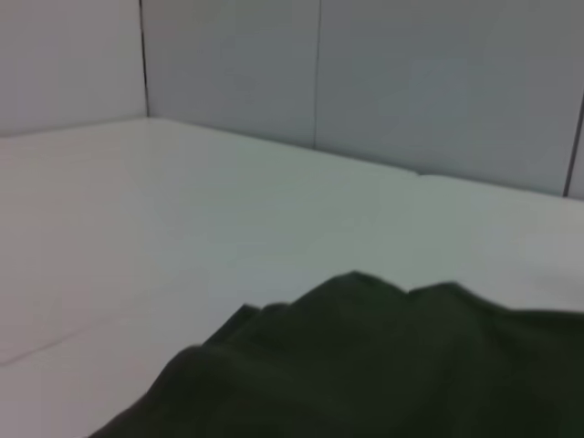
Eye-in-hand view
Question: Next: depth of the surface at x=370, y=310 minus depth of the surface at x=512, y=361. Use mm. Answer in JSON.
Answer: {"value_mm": 59}

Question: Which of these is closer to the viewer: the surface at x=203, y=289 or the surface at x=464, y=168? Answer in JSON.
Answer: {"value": "surface at x=203, y=289"}

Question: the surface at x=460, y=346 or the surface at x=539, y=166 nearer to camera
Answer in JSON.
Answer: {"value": "surface at x=460, y=346"}

